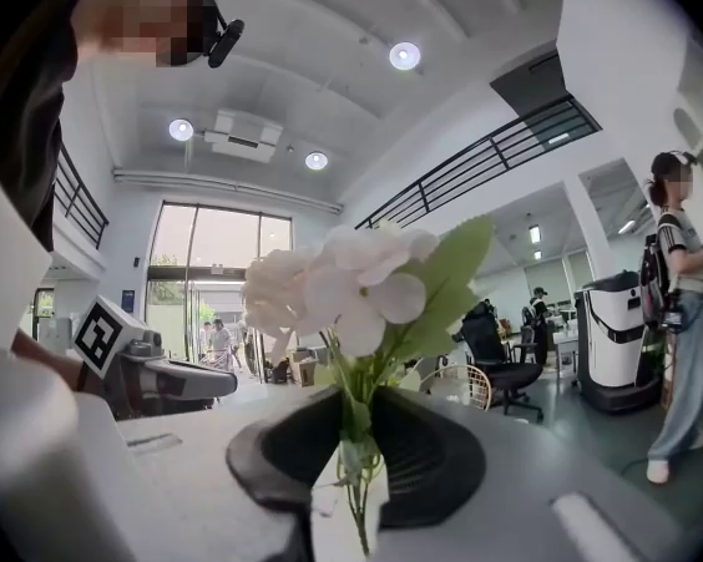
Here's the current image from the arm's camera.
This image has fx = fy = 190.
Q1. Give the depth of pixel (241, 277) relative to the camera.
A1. 4.435 metres

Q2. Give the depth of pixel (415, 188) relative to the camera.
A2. 3.564 metres

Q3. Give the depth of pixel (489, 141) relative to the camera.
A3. 2.301 metres

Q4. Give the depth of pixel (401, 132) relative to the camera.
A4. 3.742 metres

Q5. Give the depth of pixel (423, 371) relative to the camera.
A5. 1.198 metres

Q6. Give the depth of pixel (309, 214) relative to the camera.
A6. 5.732 metres

